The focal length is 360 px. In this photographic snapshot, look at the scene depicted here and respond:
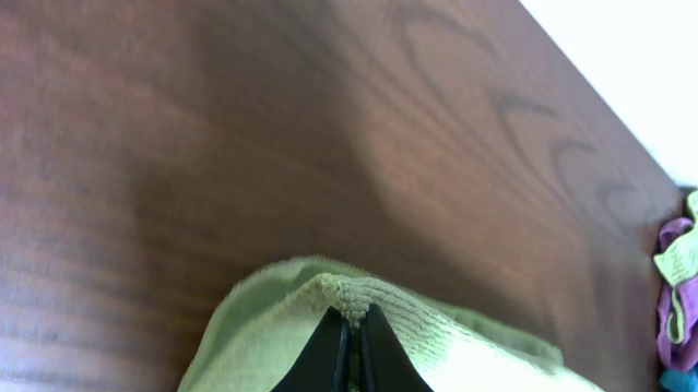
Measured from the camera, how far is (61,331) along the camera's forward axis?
0.124m

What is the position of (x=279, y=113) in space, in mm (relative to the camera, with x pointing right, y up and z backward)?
(-34, 41, -174)

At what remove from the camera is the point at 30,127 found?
122mm

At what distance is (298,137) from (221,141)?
1.52 inches

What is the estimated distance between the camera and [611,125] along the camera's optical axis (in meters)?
0.406

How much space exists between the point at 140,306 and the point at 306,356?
0.105m

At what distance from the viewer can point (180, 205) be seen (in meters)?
0.147

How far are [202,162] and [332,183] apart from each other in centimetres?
6.6

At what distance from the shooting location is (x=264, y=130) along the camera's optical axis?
17.0 centimetres

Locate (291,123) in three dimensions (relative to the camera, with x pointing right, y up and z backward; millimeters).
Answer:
(-29, 36, -177)

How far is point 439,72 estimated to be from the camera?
241 millimetres

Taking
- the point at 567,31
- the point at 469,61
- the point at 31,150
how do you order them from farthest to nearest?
the point at 567,31 → the point at 469,61 → the point at 31,150

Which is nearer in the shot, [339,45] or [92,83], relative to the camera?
[92,83]

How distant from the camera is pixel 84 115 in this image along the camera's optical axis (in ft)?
0.428

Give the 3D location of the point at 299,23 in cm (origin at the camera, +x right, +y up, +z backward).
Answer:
(-2.5, 8.9, -18.3)

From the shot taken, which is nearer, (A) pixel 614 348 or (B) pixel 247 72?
(B) pixel 247 72

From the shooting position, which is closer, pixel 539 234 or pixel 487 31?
pixel 487 31

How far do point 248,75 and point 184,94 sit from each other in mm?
31

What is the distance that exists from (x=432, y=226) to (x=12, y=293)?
0.201 meters

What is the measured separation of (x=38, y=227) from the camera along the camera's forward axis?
12.2 centimetres

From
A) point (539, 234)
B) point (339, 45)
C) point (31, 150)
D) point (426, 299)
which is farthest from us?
point (539, 234)

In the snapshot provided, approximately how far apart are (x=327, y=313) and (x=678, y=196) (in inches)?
27.34

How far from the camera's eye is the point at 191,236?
14.9cm
